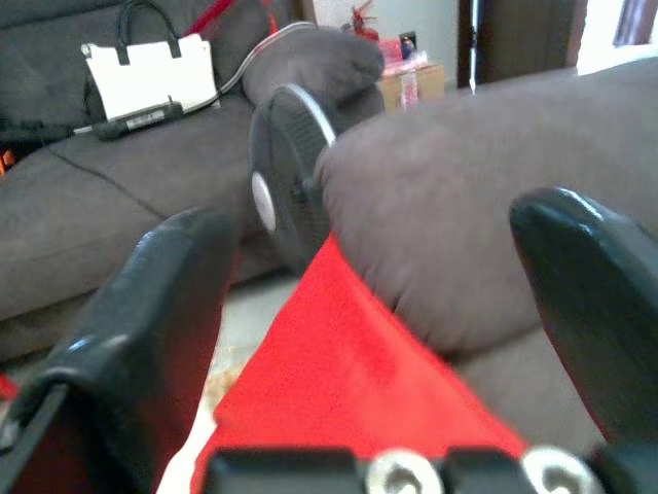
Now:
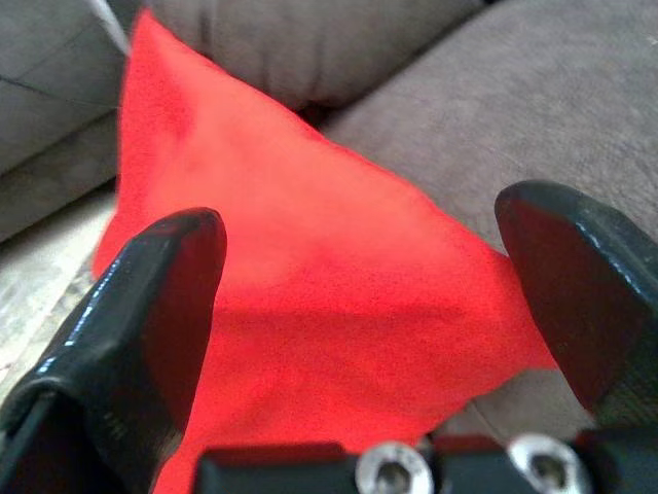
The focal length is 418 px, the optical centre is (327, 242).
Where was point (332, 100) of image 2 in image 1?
[466, 351]
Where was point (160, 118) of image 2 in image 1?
[359, 347]
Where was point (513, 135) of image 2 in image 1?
hidden
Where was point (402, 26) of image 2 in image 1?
[518, 317]
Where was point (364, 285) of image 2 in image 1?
out of view
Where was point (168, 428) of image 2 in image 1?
on the gripper
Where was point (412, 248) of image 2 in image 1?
out of view
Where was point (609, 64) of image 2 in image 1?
out of view
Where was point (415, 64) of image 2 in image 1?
[523, 339]
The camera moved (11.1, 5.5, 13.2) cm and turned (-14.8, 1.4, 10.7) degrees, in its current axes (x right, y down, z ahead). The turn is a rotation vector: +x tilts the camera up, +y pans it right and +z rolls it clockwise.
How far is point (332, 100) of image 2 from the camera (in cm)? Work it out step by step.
Match in image 1: (466, 351)
Lens distortion: small
Without the rotation = (466, 351) rotated by (14.8, -1.4, -10.7) degrees = (459, 215)
Disparity in x = 459 - 332 = 127 px
Pixels from centre = 459 - 327 = 132 px
Depth = (focal length × move right - pixels from centre × move ahead) / disparity = (418 × 11.1 - 132 × 13.2) / 127 = (4639.8 - 1742.4) / 127 = 2897.4 / 127 = 22.8 cm
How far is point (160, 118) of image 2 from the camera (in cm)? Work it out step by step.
Match in image 1: (359, 347)
Lens distortion: small
Without the rotation = (359, 347) rotated by (14.8, -1.4, -10.7) degrees = (356, 231)
Disparity in x = 356 - 160 = 196 px
Pixels from centre = 356 - 327 = 29 px
Depth = (focal length × move right - pixels from centre × move ahead) / disparity = (418 × 11.1 - 29 × 13.2) / 196 = (4639.8 - 382.8) / 196 = 4257 / 196 = 21.7 cm
